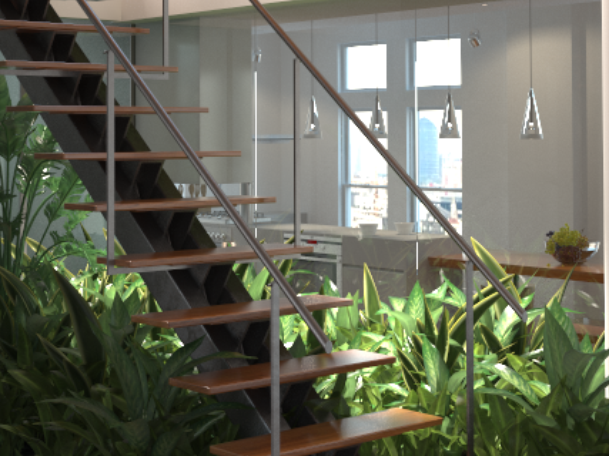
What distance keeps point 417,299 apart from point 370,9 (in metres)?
1.71

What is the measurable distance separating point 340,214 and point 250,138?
812 mm

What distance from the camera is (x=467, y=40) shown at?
5768mm

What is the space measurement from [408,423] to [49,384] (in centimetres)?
147

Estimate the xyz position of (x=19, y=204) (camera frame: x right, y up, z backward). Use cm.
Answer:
(-165, 14, -731)

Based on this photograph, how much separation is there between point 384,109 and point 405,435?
2.20 m

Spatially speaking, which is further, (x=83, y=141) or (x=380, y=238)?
(x=380, y=238)

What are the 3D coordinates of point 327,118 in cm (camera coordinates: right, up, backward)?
(12, 56, -649)

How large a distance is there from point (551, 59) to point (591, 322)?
1.13m

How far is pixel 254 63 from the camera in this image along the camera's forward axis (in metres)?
6.90

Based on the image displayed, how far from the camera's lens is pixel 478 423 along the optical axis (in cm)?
424

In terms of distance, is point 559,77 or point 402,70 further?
point 402,70

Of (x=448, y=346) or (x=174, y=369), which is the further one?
(x=448, y=346)

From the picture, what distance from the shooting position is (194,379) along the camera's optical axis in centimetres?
380

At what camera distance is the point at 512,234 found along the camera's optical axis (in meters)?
5.65

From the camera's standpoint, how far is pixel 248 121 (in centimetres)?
696

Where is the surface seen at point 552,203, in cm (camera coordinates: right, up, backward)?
(106, 11, -547)

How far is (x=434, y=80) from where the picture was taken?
19.5 ft

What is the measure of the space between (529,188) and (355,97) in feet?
3.81

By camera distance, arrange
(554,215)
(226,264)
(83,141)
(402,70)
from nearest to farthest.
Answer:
(226,264) < (83,141) < (554,215) < (402,70)

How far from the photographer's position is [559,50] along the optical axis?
539 centimetres

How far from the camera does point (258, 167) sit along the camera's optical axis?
692 cm

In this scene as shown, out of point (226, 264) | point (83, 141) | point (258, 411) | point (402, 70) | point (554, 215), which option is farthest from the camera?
point (402, 70)
